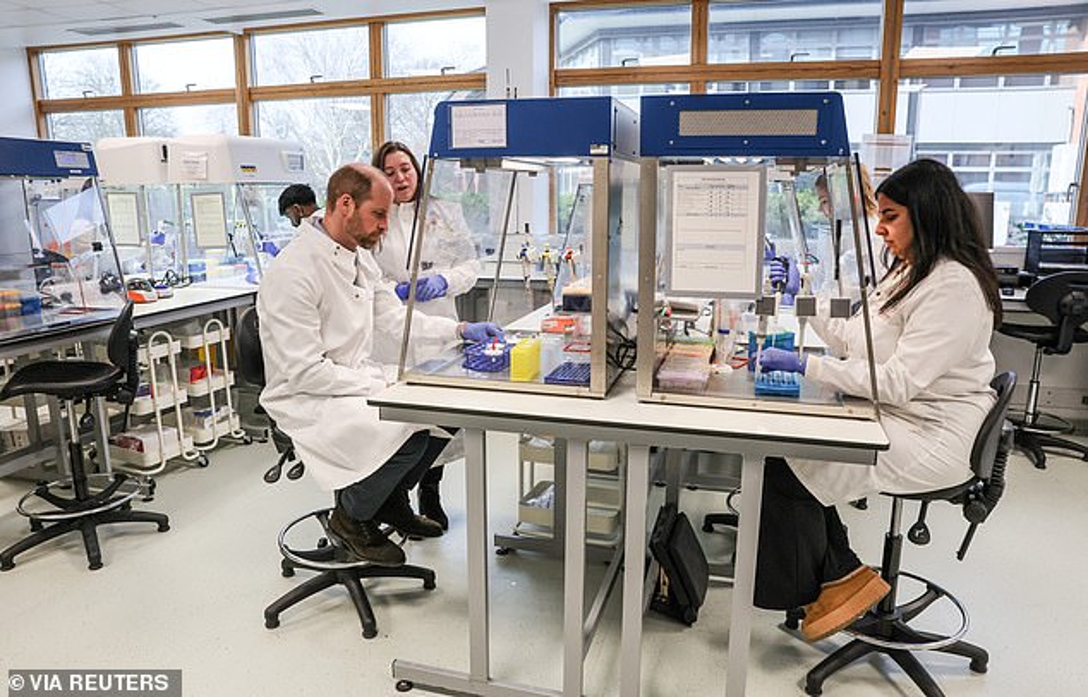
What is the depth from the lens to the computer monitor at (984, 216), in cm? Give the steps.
Opposite edges: (988, 191), (988, 248)
Real span across the view ≈ 30.0 cm
Apparent span = 248 − 191 = 57 px
Focal length ≈ 770 px
Depth = focal length × real span ÷ apparent span = 770 × 30.0 ÷ 57 = 405.3 cm
